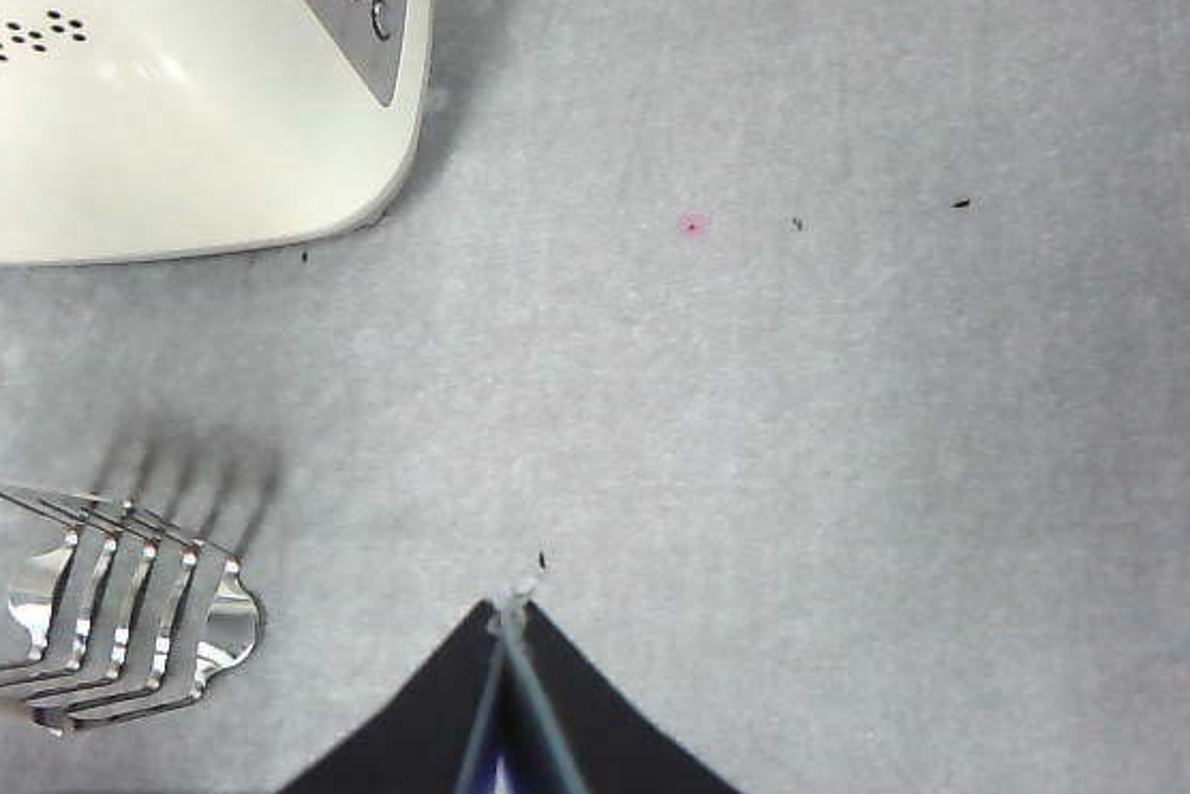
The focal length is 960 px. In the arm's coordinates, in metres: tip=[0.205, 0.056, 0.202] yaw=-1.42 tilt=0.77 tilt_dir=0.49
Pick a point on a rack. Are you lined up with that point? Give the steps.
Rack: at (101, 608)
Going straight down, the gripper lands at: (700, 711)
Error right in the image ≈ -0.227 m
Error up in the image ≈ 0.039 m
Image right, in the arm's axes = (cos(yaw), sin(yaw)) = (cos(-1.42), sin(-1.42)) = (0.150, -0.989)
Image up, in the arm's axes = (-sin(yaw), cos(yaw)) = (0.989, 0.150)
Move = error right · image right + error up · image up = -0.227 · (0.150, -0.989) + 0.039 · (0.989, 0.150) = (0.005, 0.230) m
Target = tip + move = (0.205, 0.056) + (0.005, 0.230) = (0.210, 0.286) m
Length of the move = √(0.005² + 0.230²) = 0.230 m
Lined up (within 0.02 m)? 0.230 ≥ 0.02, so no
